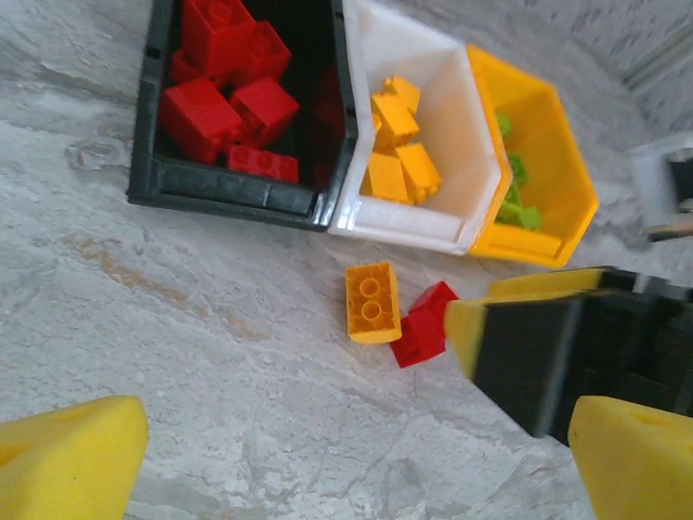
Relative to the orange lego near 374,324, is the red lego near 196,114 on the left or the right in the image? Answer: left
in the photo, does the orange lego near 374,324 have to go down or up to get to the white bin near 388,43? Answer: up
Someone wants to drag the white bin near 388,43 to the red lego near 196,114. Do they drag it right or left in the picture? Answer: left
Which vertical direction in image space decreases the gripper's distance from the red lego near 196,114? Answer: up
